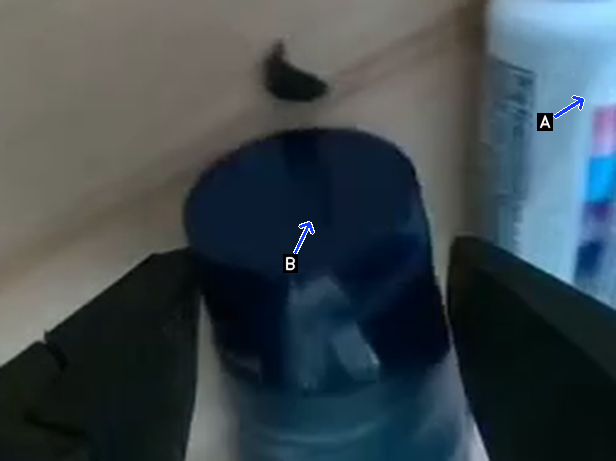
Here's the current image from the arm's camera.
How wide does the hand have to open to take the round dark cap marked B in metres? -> 0.028 meters.
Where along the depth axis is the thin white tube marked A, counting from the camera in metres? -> 0.099 meters.
